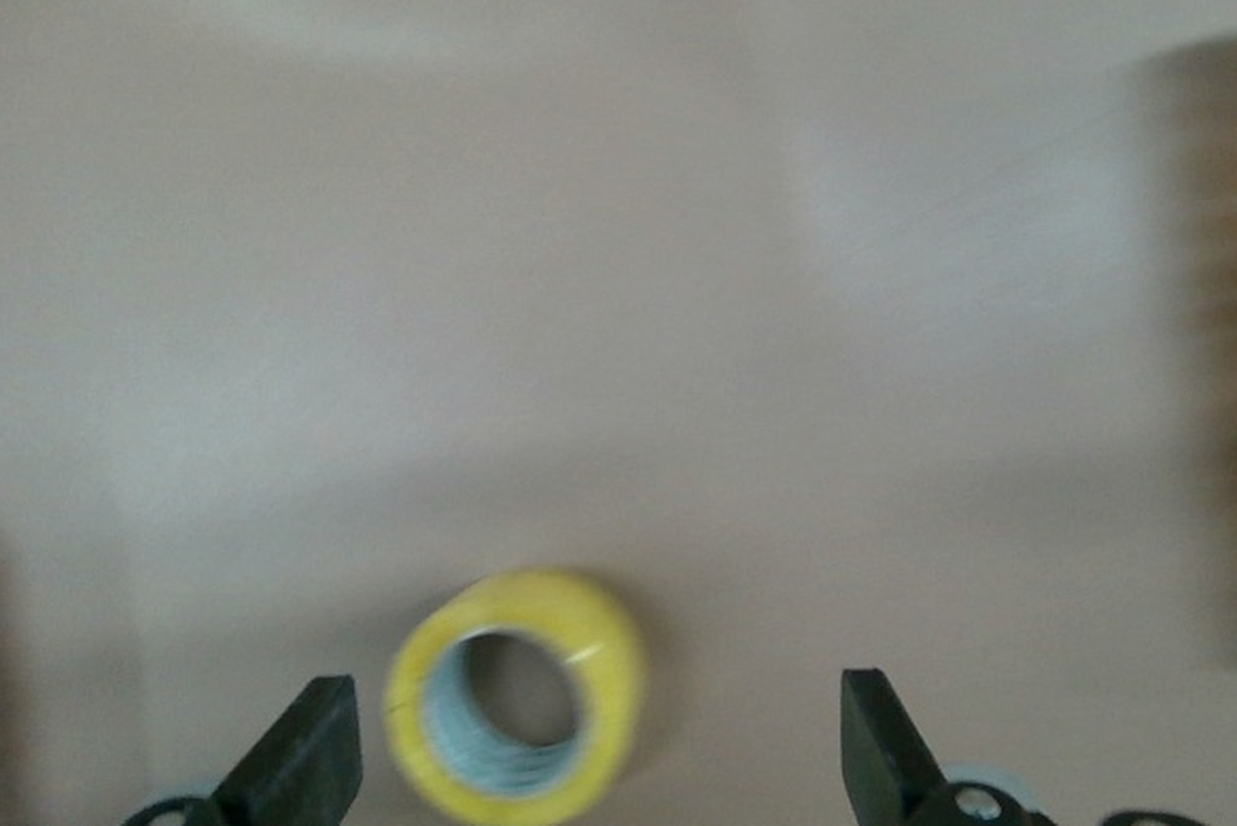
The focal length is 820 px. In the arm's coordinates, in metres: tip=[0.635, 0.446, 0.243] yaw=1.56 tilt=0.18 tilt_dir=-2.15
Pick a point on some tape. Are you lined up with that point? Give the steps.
Tape: at (491, 780)
Going straight down, the gripper lands at: (709, 497)
Gap right in the picture: about -0.099 m
Gap up in the picture: about -0.125 m
Picture right, in the arm's axes = (cos(yaw), sin(yaw)) = (cos(1.56), sin(1.56)) = (0.011, 1.000)
Picture up, in the arm's axes = (-sin(yaw), cos(yaw)) = (-1.000, 0.011)
Move = gap right * picture right + gap up * picture up = -0.099 * (0.011, 1.000) + (-0.125) * (-1.000, 0.011) = (0.124, -0.100) m
New position = tip + move = (0.635, 0.446) + (0.124, -0.100) = (0.759, 0.346) m
Distance to move = sqrt(0.124^2 + (-0.100)^2) = 0.159 m
Lined up (within 0.02 m)? 0.159 >= 0.02, so no
